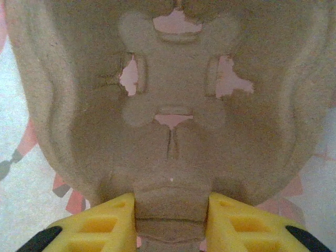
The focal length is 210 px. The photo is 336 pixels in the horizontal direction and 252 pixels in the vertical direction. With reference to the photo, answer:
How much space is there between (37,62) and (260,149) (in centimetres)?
9.0

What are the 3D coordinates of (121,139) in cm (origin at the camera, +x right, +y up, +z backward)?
(-2.3, -0.6, -10.2)

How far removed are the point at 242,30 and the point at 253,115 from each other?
3.8 cm

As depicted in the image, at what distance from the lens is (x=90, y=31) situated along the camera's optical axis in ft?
0.26

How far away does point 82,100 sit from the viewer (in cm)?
8.0

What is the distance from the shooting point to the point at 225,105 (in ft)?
0.37

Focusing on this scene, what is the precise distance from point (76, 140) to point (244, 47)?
0.271 ft

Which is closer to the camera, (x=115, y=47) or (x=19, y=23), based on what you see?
(x=19, y=23)

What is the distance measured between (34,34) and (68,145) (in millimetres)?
39

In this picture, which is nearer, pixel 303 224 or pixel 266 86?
pixel 266 86

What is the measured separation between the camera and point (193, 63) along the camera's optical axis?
10.6 cm

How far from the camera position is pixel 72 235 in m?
0.06

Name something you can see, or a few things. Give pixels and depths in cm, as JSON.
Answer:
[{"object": "brown pulp cup carrier", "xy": [173, 115], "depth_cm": 11.6}]

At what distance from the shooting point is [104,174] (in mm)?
88

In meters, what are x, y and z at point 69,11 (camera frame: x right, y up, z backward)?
(-0.034, 0.040, -0.070)

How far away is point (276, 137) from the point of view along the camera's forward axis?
0.08 m

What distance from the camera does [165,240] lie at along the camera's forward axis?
8.6 cm

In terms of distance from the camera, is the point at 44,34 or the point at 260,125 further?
the point at 260,125
